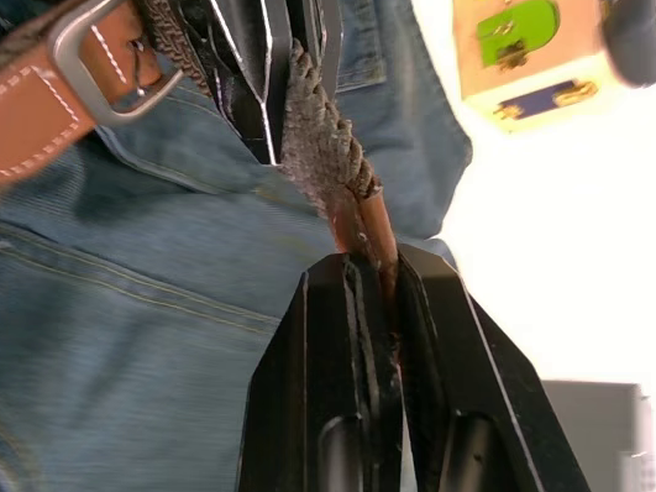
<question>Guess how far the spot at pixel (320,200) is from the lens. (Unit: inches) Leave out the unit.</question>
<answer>3.7</answer>
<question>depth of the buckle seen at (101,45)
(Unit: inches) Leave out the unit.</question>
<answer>4.5</answer>
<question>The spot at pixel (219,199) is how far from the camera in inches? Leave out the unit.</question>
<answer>8.8</answer>
